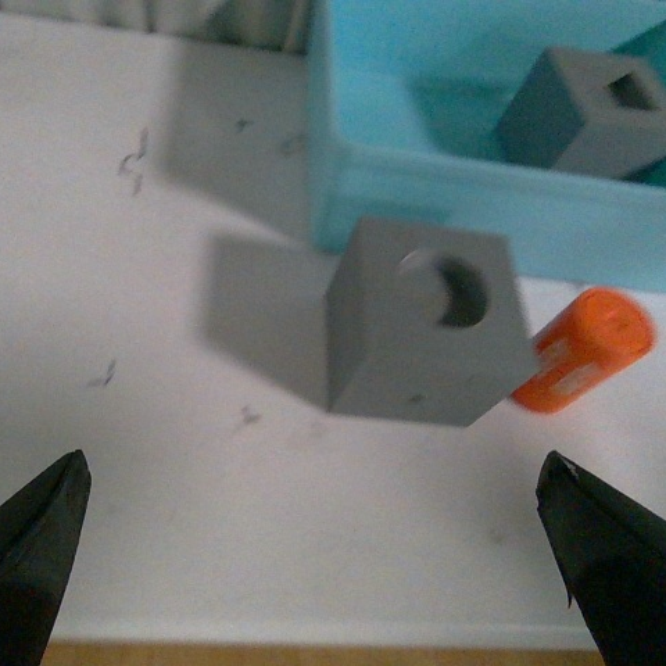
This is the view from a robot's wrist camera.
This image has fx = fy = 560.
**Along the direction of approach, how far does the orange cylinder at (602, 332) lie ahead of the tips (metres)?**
~0.183 m

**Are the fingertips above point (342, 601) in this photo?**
Yes

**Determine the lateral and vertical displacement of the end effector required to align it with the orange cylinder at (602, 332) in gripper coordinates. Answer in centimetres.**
Right 18.2 cm, down 7.6 cm

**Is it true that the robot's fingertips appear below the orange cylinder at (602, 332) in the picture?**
Yes

